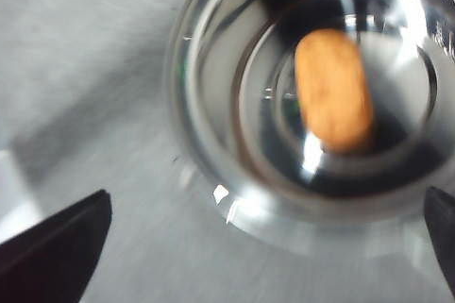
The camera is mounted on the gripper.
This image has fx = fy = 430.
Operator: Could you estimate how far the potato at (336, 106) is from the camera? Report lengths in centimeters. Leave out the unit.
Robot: 29.5
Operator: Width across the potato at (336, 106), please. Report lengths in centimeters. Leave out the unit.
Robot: 4.9
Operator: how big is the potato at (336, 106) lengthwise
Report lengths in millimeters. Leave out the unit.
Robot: 95
